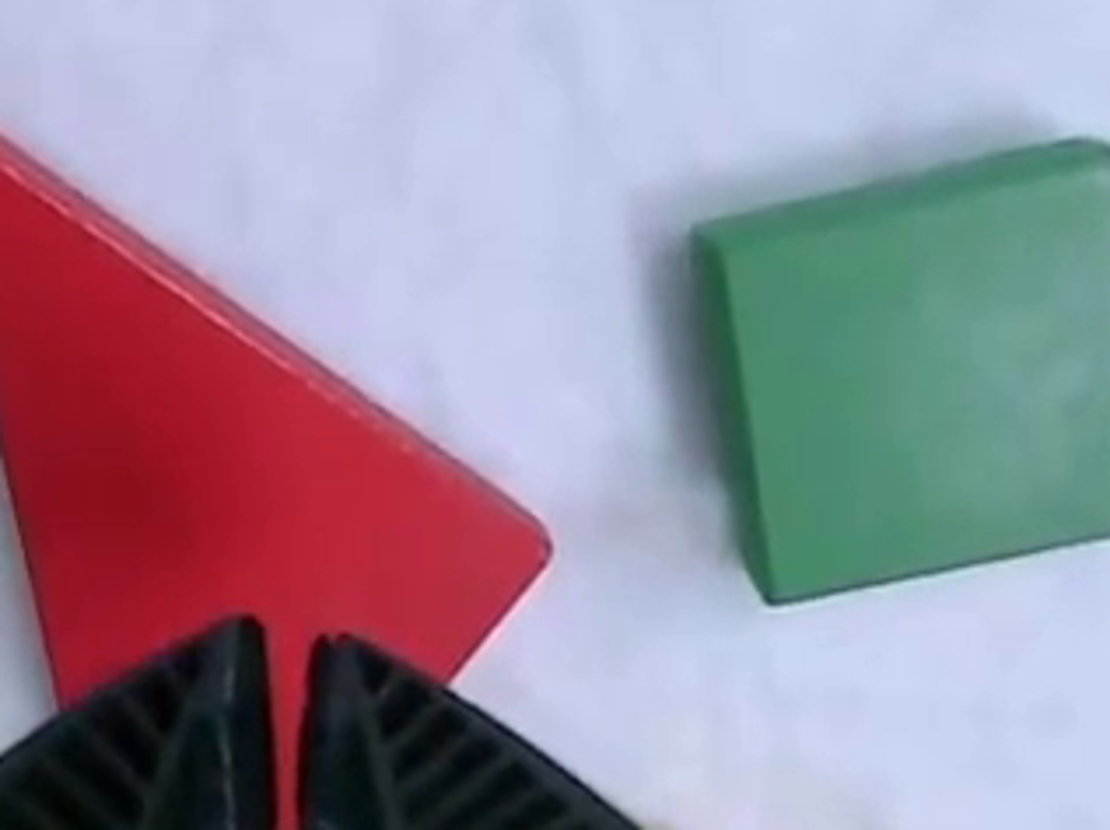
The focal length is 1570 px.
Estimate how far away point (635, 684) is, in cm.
15.9
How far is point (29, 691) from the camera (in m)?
0.161
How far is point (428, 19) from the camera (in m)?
0.142
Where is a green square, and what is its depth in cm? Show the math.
Location: (926, 362)
Opposite edges: (894, 176), (973, 567)
Apparent span = √((973 - 894)² + (567 - 176)²) = 399 px
Physical span ≈ 3.6 cm
Depth = focal length · physical span / apparent span = 1570 · 3.6 / 399 = 14.2 cm
